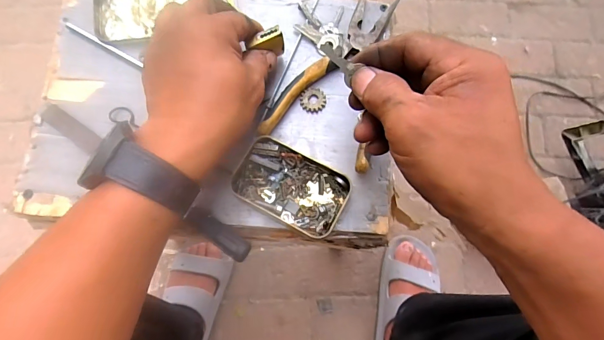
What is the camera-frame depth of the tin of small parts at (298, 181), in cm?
30.2
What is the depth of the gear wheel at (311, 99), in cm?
33.0
